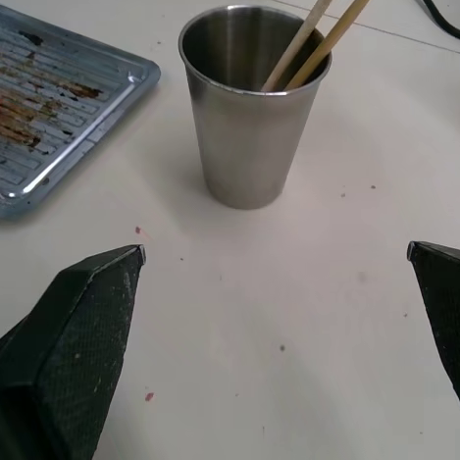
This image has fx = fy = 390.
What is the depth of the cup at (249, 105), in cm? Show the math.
Actual span ≈ 5.7 cm
Opposite edges: (194, 116), (316, 92)
Span in the image = sqrt((316 - 194)^2 + (116 - 92)^2) = 124 px
Depth = focal length * actual span / span in the image = 390 * 5.7 / 124 = 17.9 cm
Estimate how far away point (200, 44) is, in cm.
18.4
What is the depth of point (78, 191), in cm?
21.8
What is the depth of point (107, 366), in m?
0.08
